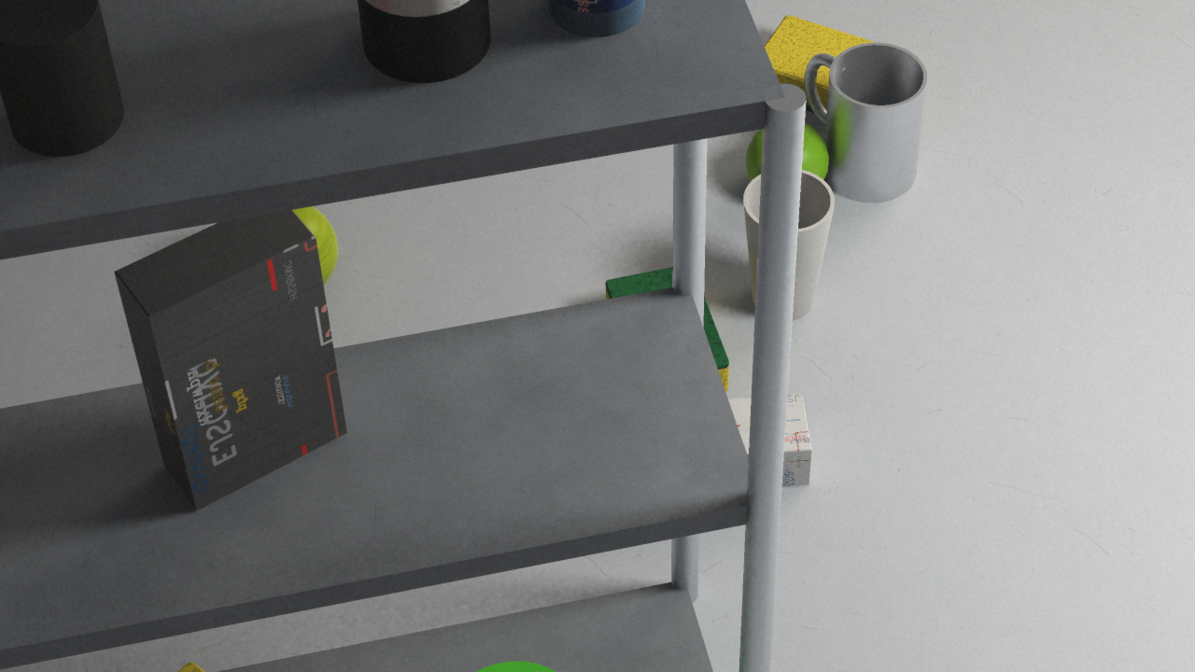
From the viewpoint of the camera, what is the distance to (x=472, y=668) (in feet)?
5.166

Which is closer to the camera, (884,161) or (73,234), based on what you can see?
(73,234)

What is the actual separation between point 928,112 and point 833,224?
157 mm

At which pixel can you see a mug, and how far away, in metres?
(865, 132), 1.829 metres

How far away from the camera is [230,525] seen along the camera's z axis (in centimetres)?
128.1

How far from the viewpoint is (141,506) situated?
4.237ft

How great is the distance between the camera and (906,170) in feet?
6.142

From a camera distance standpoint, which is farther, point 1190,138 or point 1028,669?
point 1190,138

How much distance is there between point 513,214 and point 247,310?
0.693 metres

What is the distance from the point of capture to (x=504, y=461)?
1.307 meters

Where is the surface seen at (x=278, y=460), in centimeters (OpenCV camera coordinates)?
(-17.9, 7.0, 130.2)

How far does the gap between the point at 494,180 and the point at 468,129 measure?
34.02 inches

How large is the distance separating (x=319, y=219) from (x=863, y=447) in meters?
0.453

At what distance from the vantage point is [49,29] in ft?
3.282

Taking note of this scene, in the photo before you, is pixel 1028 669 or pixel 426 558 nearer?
pixel 426 558

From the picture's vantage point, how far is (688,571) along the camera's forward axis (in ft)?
5.242

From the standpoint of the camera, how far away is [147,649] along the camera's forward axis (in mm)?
1611

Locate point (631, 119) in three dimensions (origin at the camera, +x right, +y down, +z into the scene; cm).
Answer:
(1.5, -9.8, 105.1)
